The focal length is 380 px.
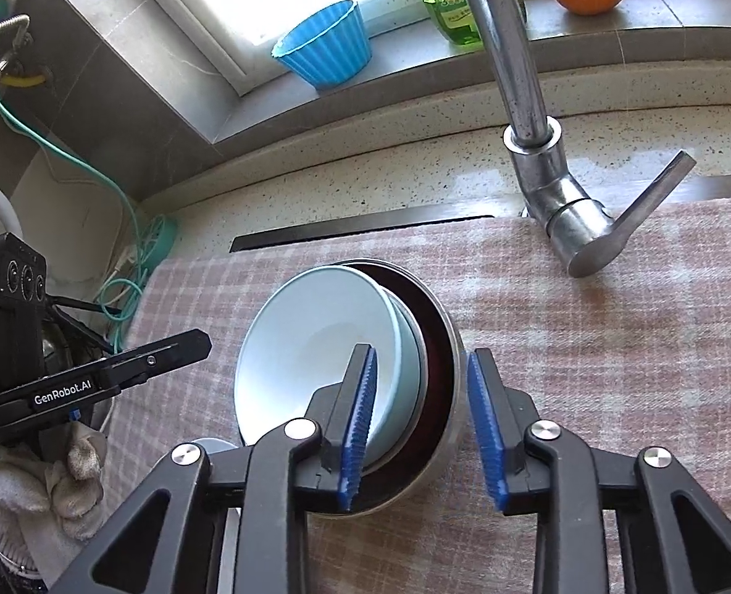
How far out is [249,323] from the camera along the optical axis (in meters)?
0.364

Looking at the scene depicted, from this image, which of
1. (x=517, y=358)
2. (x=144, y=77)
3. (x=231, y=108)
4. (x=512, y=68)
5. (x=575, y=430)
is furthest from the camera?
(x=231, y=108)

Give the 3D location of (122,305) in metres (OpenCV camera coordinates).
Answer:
(-0.459, 0.028, 0.610)

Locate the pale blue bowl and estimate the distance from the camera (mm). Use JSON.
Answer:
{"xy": [318, 352], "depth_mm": 203}

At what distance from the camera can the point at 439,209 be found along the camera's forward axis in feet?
1.097

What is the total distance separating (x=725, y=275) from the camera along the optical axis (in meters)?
0.158

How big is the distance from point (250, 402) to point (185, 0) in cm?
53.7

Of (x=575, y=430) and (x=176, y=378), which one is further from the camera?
(x=176, y=378)

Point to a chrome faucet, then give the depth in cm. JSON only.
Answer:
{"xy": [514, 105], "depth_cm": 17.1}

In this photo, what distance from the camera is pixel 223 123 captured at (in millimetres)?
511

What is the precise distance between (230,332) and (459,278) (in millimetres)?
239

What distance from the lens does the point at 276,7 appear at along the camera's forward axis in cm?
41.0

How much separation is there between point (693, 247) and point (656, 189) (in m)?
0.076

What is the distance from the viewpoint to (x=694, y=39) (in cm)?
17.6

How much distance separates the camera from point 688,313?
0.166m

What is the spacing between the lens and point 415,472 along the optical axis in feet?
0.515

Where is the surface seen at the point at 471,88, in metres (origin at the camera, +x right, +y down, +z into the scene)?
(0.098, -0.201, 0.317)

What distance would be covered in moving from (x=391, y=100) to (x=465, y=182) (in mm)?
122

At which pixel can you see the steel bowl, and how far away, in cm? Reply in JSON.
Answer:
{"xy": [446, 365], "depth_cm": 17.1}

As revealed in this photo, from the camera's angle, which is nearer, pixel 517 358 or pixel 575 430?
pixel 575 430
